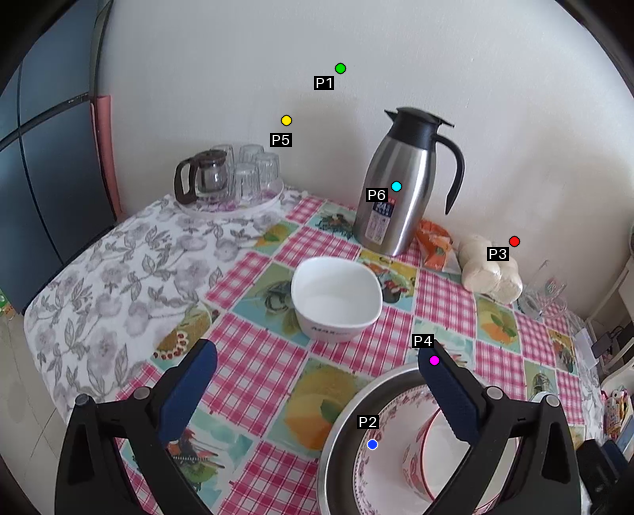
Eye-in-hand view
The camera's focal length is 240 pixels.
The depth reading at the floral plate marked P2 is 17.8 cm.
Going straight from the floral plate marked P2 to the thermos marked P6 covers 36.4 cm.
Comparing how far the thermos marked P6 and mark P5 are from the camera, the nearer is the thermos marked P6.
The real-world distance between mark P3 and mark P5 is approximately 65.6 cm.
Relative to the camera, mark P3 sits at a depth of 45.8 cm.
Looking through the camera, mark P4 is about 9.3 cm away.
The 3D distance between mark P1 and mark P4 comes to 58.1 cm.
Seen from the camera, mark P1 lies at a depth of 40.0 cm.
